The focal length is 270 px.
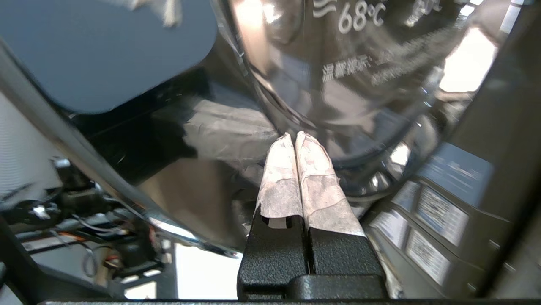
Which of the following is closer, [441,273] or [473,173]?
[473,173]

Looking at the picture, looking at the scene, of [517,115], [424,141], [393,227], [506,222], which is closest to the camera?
[517,115]

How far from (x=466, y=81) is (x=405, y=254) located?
1.581ft

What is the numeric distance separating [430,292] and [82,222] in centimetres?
80.5

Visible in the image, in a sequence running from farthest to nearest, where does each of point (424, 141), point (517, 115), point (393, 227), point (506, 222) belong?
1. point (393, 227)
2. point (424, 141)
3. point (506, 222)
4. point (517, 115)

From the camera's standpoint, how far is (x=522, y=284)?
16.89 inches

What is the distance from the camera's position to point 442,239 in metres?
0.592

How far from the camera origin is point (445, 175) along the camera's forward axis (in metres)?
0.538

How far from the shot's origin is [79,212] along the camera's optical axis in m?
0.526

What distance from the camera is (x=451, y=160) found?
0.516 m

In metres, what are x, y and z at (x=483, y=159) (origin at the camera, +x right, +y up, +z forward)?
(0.354, -0.013, 0.458)

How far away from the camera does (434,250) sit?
626 mm

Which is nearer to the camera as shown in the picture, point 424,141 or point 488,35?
point 488,35

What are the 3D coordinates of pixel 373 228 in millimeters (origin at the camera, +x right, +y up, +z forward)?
(313, -236, 844)

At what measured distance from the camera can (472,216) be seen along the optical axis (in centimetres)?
50.9

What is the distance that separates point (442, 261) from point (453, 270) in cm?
2.7

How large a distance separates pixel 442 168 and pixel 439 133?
7.1cm

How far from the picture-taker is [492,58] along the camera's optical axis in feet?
1.321

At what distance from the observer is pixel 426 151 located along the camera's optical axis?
0.565 m

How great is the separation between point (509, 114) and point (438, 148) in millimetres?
144

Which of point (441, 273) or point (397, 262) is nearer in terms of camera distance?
point (441, 273)

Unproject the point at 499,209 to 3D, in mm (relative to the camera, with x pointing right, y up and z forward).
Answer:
(390, -98, 466)

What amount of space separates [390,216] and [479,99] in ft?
1.326
